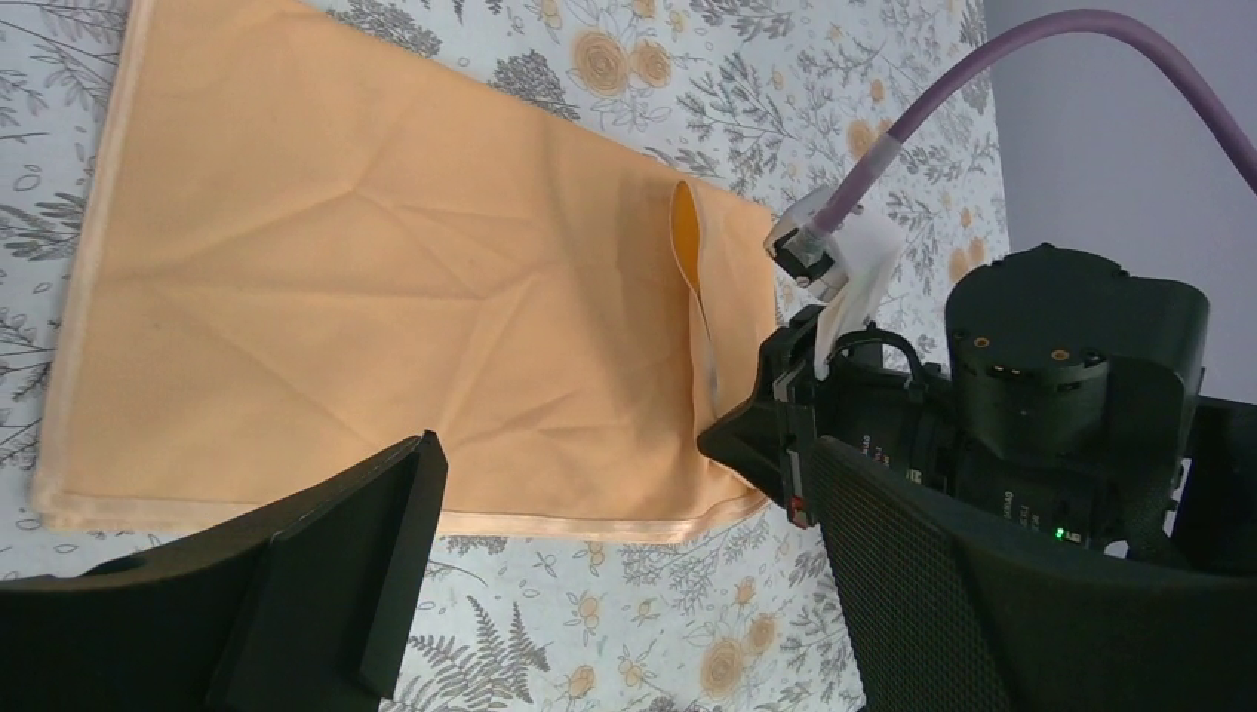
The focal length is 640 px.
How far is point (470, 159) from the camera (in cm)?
34.6
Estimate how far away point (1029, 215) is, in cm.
71.4
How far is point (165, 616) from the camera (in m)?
0.06
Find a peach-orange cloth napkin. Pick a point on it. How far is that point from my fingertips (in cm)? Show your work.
Where the fingertips would meet: pixel (622, 443), depth ≈ 14.9 cm
Peach-orange cloth napkin: pixel (386, 263), depth ≈ 32.0 cm
Ahead = object depth − fingertip depth = 32.0 − 14.9 = 17.1 cm
Right of the fingertips ≈ -12.1 cm
Down from the fingertips ≈ -6.9 cm
Total distance = √(ahead² + right² + down²) = √(17.1² + (-12.1)² + (-6.9)²) = 22.1 cm
